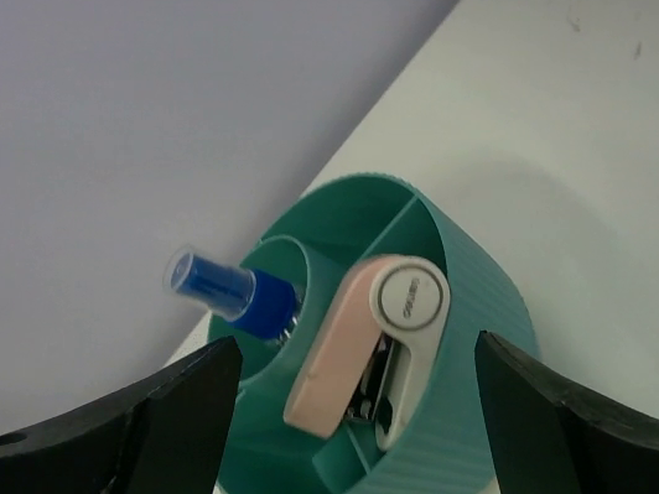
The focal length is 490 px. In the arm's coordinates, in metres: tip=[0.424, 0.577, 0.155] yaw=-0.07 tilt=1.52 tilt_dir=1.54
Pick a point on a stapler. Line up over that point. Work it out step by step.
Stapler: pixel (367, 368)
Spot straight below the gripper: (357, 345)
Gap right in the picture ≈ -0.006 m (as if seen from straight overhead; perspective puts the point's pixel right of the landing spot)
Gap up in the picture ≈ -0.001 m
Picture right, in the arm's axes = (cos(yaw), sin(yaw)) = (cos(-0.07), sin(-0.07)) = (0.998, -0.070)
Picture up, in the arm's axes = (-sin(yaw), cos(yaw)) = (0.070, 0.998)
Move = gap right × picture right + gap up × picture up = -0.006 × (0.998, -0.070) + (-0.001) × (0.070, 0.998) = (-0.006, -0.001) m
Target = tip + move = (0.424, 0.577) + (-0.006, -0.001) = (0.418, 0.576) m
Distance to move = √((-0.006)² + (-0.001)²) = 0.006 m
Already lined up (within 0.02 m)? 0.006 < 0.02, so yes
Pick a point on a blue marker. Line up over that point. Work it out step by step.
Blue marker: pixel (257, 302)
Spot straight below the gripper: (357, 345)
Gap right in the picture ≈ -0.029 m
Gap up in the picture ≈ 0.018 m
Picture right, in the arm's axes = (cos(yaw), sin(yaw)) = (cos(-0.07), sin(-0.07)) = (0.998, -0.070)
Picture up, in the arm's axes = (-sin(yaw), cos(yaw)) = (0.070, 0.998)
Move = gap right × picture right + gap up × picture up = -0.029 × (0.998, -0.070) + 0.018 × (0.070, 0.998) = (-0.028, 0.020) m
Target = tip + move = (0.424, 0.577) + (-0.028, 0.020) = (0.396, 0.597) m
Distance to move = √((-0.028)² + 0.020²) = 0.034 m
Already lined up (within 0.02 m)? 0.034 ≥ 0.02, so no
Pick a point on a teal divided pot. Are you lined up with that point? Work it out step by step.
Teal divided pot: pixel (281, 473)
Spot straight below the gripper: (357, 345)
Gap right in the picture ≈ -0.081 m
Gap up in the picture ≈ -0.015 m
Picture right, in the arm's axes = (cos(yaw), sin(yaw)) = (cos(-0.07), sin(-0.07)) = (0.998, -0.070)
Picture up, in the arm's axes = (-sin(yaw), cos(yaw)) = (0.070, 0.998)
Move = gap right × picture right + gap up × picture up = -0.081 × (0.998, -0.070) + (-0.015) × (0.070, 0.998) = (-0.082, -0.009) m
Target = tip + move = (0.424, 0.577) + (-0.082, -0.009) = (0.342, 0.568) m
Distance to move = √((-0.082)² + (-0.009)²) = 0.082 m
Lined up (within 0.02 m)? 0.082 ≥ 0.02, so no
